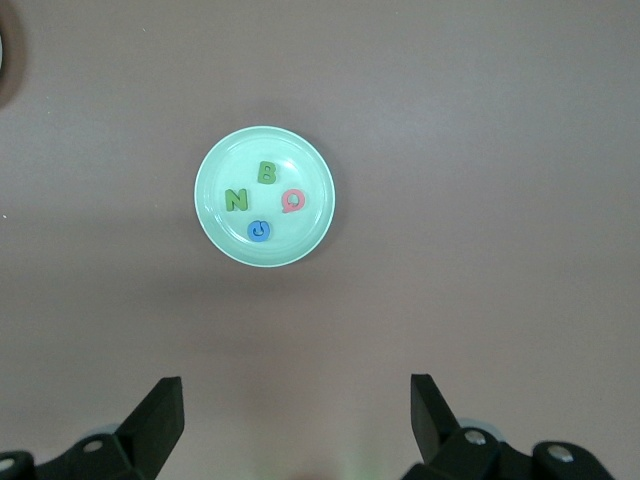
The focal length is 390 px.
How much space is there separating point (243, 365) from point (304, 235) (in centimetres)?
24.0

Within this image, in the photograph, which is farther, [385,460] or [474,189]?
[385,460]

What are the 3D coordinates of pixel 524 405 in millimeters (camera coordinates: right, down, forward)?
(329, 267, 624)

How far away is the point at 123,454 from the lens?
4.01 inches

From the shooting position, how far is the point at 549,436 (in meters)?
0.63

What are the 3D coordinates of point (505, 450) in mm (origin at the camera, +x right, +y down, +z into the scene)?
(49, 56, 102)

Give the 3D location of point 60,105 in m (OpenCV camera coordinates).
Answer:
(-0.377, -0.196, 0.552)

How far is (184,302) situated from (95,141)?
0.892 ft

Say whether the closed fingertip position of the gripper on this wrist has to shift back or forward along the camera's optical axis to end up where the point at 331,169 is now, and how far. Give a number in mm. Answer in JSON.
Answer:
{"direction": "forward", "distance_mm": 396}

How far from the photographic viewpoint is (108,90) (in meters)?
0.55

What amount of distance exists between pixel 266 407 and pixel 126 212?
1.257 ft

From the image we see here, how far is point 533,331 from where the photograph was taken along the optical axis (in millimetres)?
599

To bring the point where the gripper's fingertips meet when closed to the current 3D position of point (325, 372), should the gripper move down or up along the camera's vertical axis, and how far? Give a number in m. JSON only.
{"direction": "down", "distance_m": 0.152}

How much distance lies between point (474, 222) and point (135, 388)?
60.6 cm

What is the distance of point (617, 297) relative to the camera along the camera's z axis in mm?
583

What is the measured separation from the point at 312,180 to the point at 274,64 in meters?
0.17

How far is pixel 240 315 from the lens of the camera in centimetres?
60.9

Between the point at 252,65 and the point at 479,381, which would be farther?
the point at 479,381

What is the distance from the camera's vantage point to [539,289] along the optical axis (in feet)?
1.92

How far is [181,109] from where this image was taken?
1.801 ft

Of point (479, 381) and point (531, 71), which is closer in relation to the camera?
point (531, 71)

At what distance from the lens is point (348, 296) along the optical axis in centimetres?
59.7

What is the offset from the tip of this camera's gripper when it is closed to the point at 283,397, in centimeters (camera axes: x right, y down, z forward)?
(-5.3, 19.7, 47.2)

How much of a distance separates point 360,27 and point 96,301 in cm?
57.2

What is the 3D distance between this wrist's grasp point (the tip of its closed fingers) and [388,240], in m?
0.43
